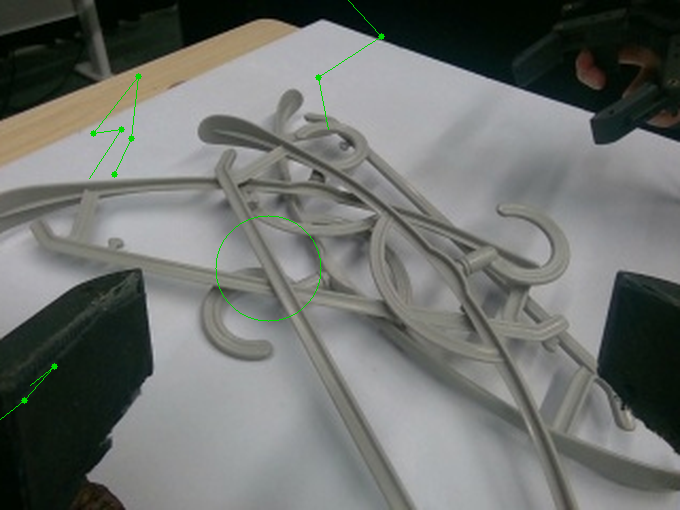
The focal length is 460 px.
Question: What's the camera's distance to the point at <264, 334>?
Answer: 28.6cm

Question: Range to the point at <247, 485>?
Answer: 22.4cm

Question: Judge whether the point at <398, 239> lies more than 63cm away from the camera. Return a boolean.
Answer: false

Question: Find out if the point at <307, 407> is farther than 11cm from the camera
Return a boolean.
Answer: true

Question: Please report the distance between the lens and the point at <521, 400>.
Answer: 24.4cm

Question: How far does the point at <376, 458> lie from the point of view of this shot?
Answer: 23.2cm

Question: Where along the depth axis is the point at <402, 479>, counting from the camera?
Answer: 23.5cm

